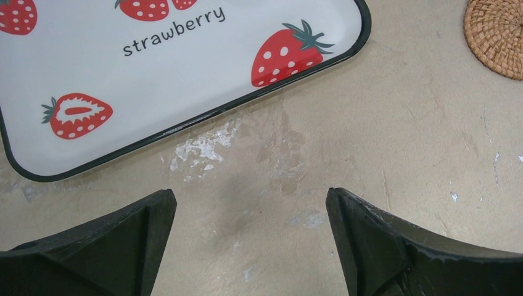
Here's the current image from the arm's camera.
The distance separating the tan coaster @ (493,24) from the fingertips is 28.9 cm.
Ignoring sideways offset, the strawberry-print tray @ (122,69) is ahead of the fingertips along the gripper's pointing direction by 15.2 cm.
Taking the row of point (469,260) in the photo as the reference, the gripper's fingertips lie above it.
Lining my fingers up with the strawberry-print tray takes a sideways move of 13.3 cm to the left.
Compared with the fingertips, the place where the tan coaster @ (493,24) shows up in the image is higher.
